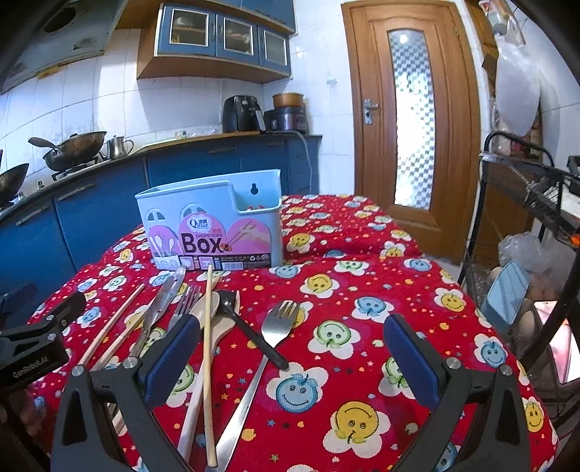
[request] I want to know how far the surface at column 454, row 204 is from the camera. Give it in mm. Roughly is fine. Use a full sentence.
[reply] The surface at column 454, row 204 sits 1118 mm from the camera.
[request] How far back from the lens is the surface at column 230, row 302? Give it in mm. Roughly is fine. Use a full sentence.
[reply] The distance between the lens and the surface at column 230, row 302 is 196 mm.
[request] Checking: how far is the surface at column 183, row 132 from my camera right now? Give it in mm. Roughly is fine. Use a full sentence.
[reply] Relative to the camera, the surface at column 183, row 132 sits at a depth of 1106 mm.
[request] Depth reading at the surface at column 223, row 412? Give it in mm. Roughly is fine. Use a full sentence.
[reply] The surface at column 223, row 412 lies at roughly 108 mm from the camera.
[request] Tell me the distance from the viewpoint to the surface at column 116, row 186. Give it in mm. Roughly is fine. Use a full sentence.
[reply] In this image, the depth of the surface at column 116, row 186 is roughly 568 mm.
